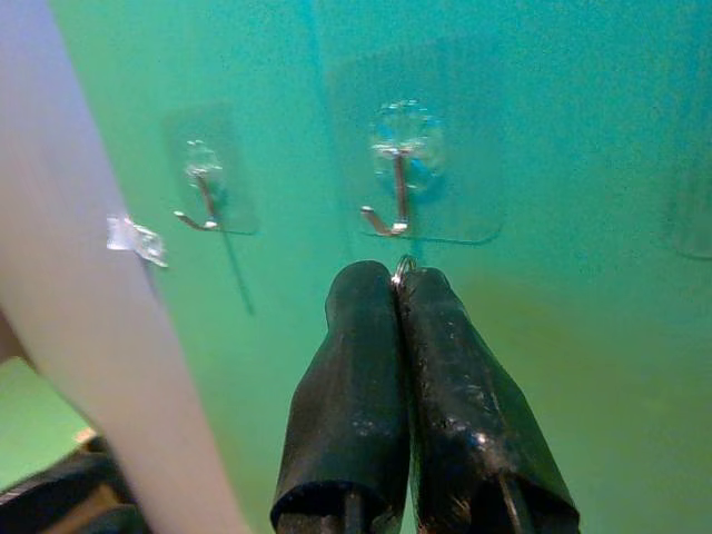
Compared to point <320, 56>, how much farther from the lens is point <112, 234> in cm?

16.1cm.

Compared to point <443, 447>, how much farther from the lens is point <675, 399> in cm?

6.2cm.

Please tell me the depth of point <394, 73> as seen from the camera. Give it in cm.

13.5cm.

